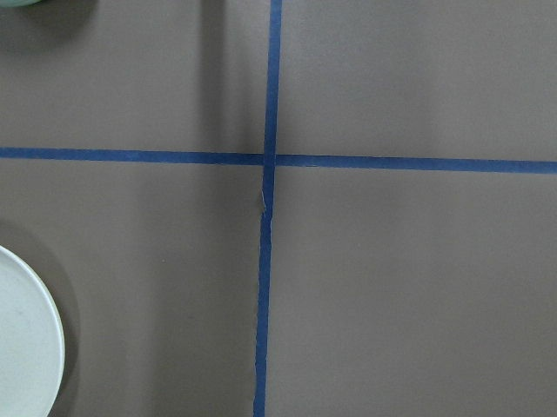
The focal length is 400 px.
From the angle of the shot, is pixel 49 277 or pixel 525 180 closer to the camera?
pixel 525 180

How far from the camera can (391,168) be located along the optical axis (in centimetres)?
33.8

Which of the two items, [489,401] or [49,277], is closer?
[489,401]

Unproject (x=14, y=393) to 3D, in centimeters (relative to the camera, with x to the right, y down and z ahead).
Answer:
(-24.0, 16.8, 36.1)

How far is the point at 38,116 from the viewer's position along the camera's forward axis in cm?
36.1

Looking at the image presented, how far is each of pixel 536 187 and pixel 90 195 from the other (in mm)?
380

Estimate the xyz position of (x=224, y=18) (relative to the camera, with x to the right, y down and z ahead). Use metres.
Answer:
(-0.047, -0.164, 0.349)

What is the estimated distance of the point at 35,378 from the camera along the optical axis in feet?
1.176

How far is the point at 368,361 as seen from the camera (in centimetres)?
34.0

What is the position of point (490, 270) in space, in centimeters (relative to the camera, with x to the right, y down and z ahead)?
(17.4, 5.3, 33.3)

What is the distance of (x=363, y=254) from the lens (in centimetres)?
34.0

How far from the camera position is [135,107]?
355mm

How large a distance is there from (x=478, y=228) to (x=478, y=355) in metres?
0.106

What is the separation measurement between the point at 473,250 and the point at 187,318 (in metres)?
0.249

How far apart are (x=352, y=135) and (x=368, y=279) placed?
0.401 feet

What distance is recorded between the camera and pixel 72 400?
1.181 ft

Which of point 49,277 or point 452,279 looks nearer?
point 452,279

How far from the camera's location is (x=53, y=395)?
347 mm

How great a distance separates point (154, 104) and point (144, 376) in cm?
24.0

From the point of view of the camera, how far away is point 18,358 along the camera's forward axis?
1.185ft

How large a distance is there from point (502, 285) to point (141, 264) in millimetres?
307
